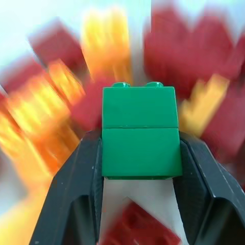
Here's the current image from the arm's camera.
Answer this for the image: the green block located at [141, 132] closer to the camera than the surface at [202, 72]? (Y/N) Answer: Y.
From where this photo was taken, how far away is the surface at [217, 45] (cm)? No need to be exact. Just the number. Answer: 12
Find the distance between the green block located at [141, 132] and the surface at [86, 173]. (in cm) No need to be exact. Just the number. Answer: 3
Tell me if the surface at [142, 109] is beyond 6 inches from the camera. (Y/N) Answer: N.
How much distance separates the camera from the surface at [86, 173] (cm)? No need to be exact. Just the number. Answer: 6
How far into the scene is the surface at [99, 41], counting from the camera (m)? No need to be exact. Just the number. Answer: 0.13
